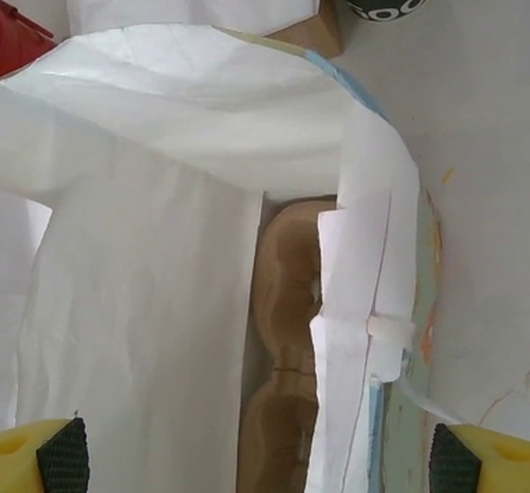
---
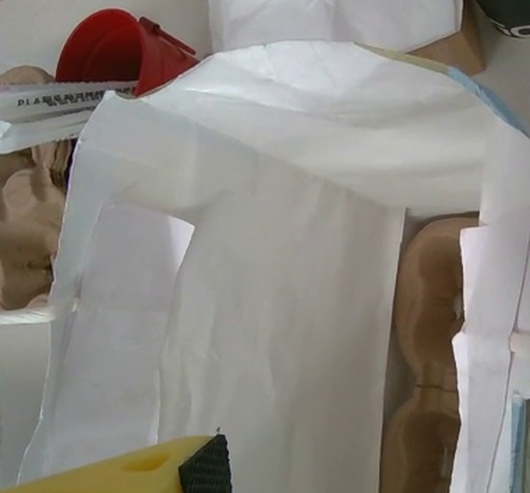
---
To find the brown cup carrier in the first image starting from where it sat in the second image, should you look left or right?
left
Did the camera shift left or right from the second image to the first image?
right
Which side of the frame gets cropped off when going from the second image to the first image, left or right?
left
